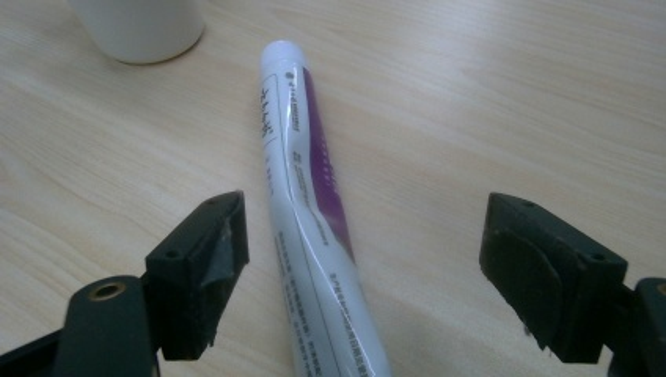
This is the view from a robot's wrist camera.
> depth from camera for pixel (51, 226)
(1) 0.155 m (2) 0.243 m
(1)
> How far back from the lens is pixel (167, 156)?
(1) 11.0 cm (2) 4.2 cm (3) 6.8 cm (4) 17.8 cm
(4)
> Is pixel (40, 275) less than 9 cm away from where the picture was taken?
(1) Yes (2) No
(2)
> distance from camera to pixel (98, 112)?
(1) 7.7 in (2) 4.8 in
(1)
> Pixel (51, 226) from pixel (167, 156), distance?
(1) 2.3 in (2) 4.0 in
(1)
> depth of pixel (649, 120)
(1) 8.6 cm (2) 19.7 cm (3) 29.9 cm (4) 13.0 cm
(2)
